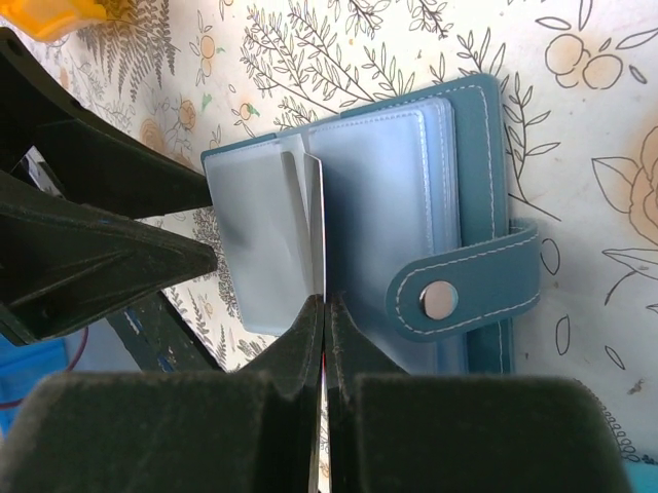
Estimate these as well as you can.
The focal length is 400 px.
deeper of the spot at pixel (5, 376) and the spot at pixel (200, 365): The spot at pixel (5, 376).
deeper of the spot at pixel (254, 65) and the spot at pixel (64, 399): The spot at pixel (254, 65).
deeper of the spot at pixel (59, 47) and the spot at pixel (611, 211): The spot at pixel (59, 47).
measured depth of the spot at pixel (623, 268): 10.6cm.
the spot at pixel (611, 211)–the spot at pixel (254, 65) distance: 15.5cm.
